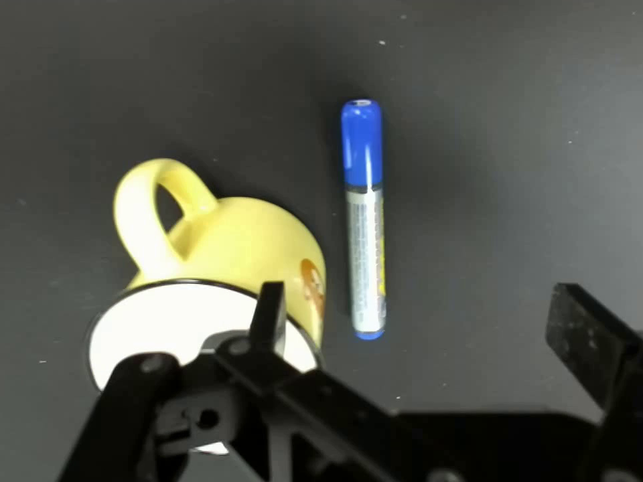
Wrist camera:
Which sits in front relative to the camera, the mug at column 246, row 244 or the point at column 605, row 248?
The mug at column 246, row 244, it seems.

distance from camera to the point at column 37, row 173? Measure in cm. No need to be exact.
25 cm, roughly.

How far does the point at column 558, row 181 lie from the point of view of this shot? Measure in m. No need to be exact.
It's roughly 0.24 m from the lens.

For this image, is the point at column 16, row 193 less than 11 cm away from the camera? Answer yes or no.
No

